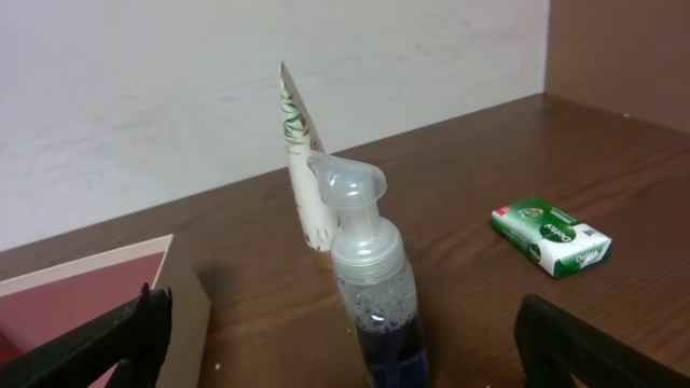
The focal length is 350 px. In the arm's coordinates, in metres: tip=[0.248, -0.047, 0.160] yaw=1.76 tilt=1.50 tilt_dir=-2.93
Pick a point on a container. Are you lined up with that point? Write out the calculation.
Container: at (184, 302)
Spot straight below the gripper: below the picture
Error right in the picture ≈ -0.168 m
Error up in the picture ≈ 0.147 m
Picture right, in the arm's axes = (cos(yaw), sin(yaw)) = (cos(1.76), sin(1.76)) = (-0.188, 0.982)
Picture up, in the arm's axes = (-sin(yaw), cos(yaw)) = (-0.982, -0.188)
Move = error right * picture right + error up * picture up = -0.168 * (-0.188, 0.982) + 0.147 * (-0.982, -0.188) = (-0.113, -0.193) m
Target = tip + move = (0.248, -0.047) + (-0.113, -0.193) = (0.135, -0.240) m
Distance to move = sqrt((-0.113)^2 + (-0.193)^2) = 0.224 m
Lined up (within 0.02 m)? 0.224 >= 0.02, so no
